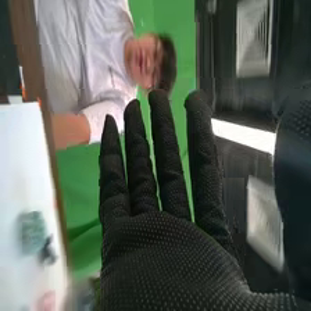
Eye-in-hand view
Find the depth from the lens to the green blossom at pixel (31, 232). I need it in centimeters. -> 26.4
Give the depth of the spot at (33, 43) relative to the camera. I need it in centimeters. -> 38.7
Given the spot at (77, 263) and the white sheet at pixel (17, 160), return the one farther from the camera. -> spot at (77, 263)
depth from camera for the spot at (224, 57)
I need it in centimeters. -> 201.4
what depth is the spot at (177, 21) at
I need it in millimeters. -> 1395
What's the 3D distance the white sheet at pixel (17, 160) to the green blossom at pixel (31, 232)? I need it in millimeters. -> 75
